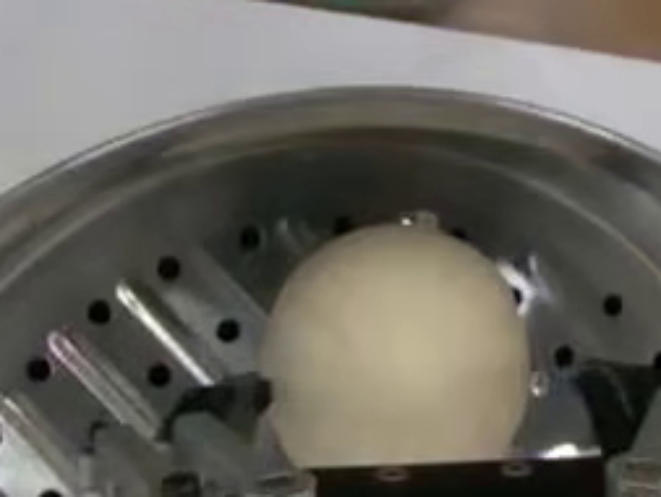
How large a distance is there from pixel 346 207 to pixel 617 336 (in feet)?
0.316

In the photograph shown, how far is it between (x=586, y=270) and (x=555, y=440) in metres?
0.054

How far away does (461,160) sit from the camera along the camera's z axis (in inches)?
10.09

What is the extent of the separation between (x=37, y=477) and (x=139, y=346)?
46 millimetres

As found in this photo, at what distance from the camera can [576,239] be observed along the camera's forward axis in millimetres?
266

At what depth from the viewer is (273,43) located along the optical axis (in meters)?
0.397

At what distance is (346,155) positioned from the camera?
0.826ft

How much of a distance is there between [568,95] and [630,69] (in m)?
0.037

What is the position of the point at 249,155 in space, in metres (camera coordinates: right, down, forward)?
(-0.022, -0.026, 0.242)

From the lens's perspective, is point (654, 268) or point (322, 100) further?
point (654, 268)

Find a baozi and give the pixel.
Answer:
(395, 346)

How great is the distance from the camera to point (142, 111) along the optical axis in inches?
15.47

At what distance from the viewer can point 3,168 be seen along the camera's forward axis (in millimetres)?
389

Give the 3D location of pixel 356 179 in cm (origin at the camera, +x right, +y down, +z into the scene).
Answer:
(0.8, -2.1, 25.4)

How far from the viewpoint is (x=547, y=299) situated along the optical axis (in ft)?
0.878

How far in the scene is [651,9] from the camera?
1205 millimetres
